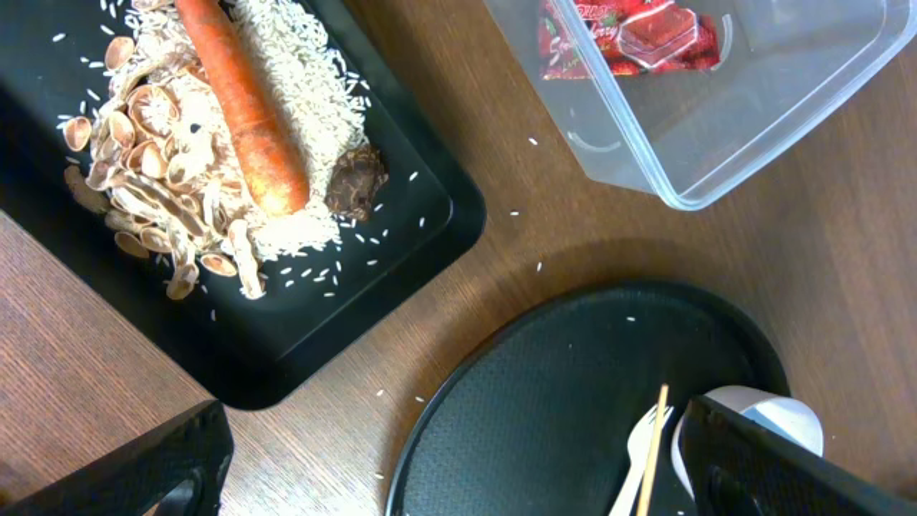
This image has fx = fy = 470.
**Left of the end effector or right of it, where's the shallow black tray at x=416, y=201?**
left

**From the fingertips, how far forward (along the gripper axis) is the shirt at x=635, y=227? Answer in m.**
Not in this picture

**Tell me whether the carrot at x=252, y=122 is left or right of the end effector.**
left

